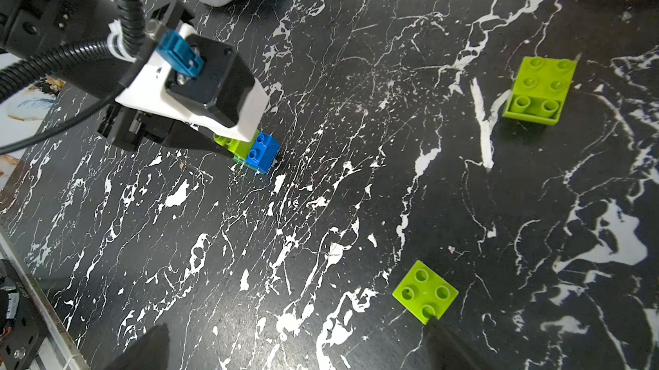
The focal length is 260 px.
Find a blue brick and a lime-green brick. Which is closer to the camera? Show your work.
Blue brick: pixel (261, 155), depth: about 25.9 cm
Lime-green brick: pixel (423, 292), depth: about 18.8 cm
Comparison: 18.8 < 25.9
Closer to the camera: lime-green brick
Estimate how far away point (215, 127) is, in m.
0.146
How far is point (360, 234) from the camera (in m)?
0.237
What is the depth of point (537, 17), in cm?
22.9
